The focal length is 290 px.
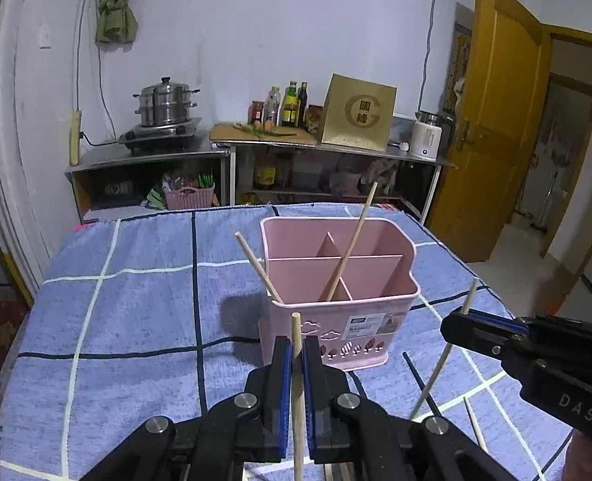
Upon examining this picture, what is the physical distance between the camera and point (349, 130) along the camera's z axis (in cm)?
115.8

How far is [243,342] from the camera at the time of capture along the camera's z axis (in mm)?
310

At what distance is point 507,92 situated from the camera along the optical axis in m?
1.175

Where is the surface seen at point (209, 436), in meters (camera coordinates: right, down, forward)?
(-0.023, 0.050, 0.059)

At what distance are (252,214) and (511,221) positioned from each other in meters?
3.516

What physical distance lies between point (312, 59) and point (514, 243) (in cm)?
259.5

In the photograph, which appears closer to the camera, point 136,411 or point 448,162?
point 136,411

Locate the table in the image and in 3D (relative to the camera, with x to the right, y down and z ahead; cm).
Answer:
(125, 317), at (-22.3, 9.4, 31.5)

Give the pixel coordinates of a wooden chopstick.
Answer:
(296, 410)

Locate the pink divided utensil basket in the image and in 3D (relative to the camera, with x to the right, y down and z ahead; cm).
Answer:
[339, 289], at (4.2, 4.6, 27.0)

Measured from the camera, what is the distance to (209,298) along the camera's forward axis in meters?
0.364

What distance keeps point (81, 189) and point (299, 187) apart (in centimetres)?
114.0

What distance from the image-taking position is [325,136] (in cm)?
117.8

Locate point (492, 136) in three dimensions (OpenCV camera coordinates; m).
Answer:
(1.153, -0.654, 1.325)

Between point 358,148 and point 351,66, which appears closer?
point 358,148

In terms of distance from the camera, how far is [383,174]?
1599mm

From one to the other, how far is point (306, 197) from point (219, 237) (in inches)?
45.82

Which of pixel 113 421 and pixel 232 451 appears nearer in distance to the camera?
pixel 232 451

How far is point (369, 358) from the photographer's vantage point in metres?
0.297

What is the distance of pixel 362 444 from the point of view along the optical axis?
5.7 centimetres
